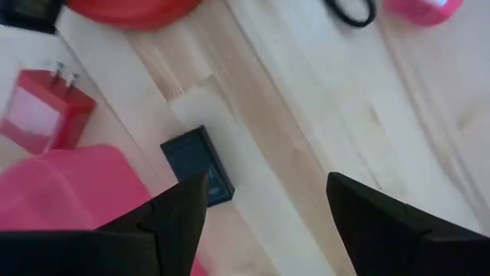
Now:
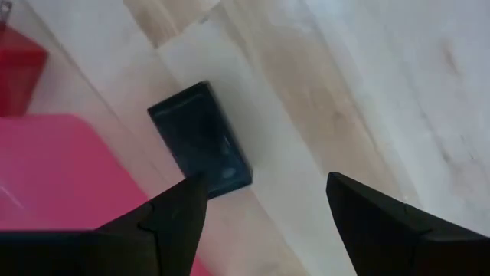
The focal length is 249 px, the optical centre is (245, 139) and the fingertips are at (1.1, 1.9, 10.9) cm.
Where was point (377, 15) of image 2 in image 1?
[320, 84]
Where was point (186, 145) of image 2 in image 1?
[186, 170]
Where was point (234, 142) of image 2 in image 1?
[220, 169]
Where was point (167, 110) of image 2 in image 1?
[174, 145]
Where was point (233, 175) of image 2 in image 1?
[216, 193]
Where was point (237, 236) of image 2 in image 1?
[222, 239]
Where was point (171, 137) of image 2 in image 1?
[176, 164]
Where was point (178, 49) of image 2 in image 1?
[183, 103]
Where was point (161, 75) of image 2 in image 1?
[170, 121]
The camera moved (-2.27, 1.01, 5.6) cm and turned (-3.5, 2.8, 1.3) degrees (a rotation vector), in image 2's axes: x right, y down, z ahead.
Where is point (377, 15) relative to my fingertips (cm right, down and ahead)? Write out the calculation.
In image 1: (320, 84)
Lens distortion: small
With the camera's turn undone = (320, 84) rotated by (3.5, -2.8, -1.3) degrees = (307, 67)
Disparity in x = 307 - 377 = -70 px
Pixels from centre = 307 - 245 = 62 px
Depth = (focal length * move right - pixels from centre * move ahead) / disparity = (249 * (-2.27) - 62 * 5.6) / (-70) = (-565.23 - 347.2) / (-70) = -912.43 / (-70) = 13.0 cm
Right of the camera = (x - centre x) * depth / focal length = (377 - 245) * 13.0 / 249 = 6.9 cm
Down from the camera = (y - centre y) * depth / focal length = (15 - 139) * 13.0 / 249 = -6.5 cm
From the fingertips = (right, down, depth) - fingertips = (6.9, -6.5, 13.0) - (1.1, 1.9, 10.9) = (5.8, -8.4, 2.1) cm
Between the fingers? no
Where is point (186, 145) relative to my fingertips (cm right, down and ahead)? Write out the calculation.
In image 1: (186, 170)
Lens distortion: small
With the camera's turn undone = (186, 170) rotated by (3.5, -2.8, -1.3) degrees = (174, 156)
Disparity in x = 174 - 186 = -12 px
Pixels from centre = 174 - 245 = -71 px
Depth = (focal length * move right - pixels from centre * move ahead) / disparity = (249 * (-2.27) - (-71) * 5.6) / (-12) = (-565.23 - (-397.6)) / (-12) = -167.63 / (-12) = 14.0 cm
Right of the camera = (x - centre x) * depth / focal length = (186 - 245) * 14.0 / 249 = -3.3 cm
Down from the camera = (y - centre y) * depth / focal length = (145 - 139) * 14.0 / 249 = 0.3 cm
From the fingertips = (right, down, depth) - fingertips = (-3.3, 0.3, 14.0) - (1.1, 1.9, 10.9) = (-4.4, -1.6, 3.1) cm
Between the fingers? no
